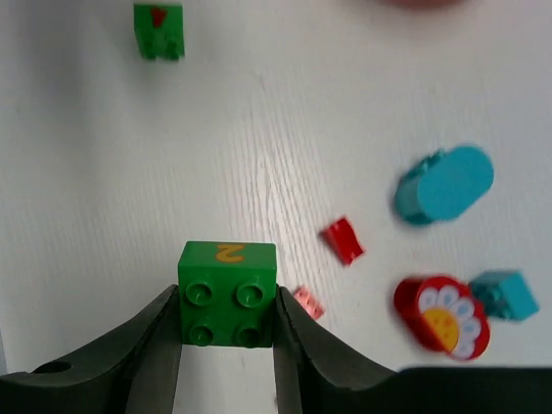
Q1. How wide must the gripper open to fit around the rounded teal lego seen at (451, 179)? (in inches) Just the number.
A1. 1.8

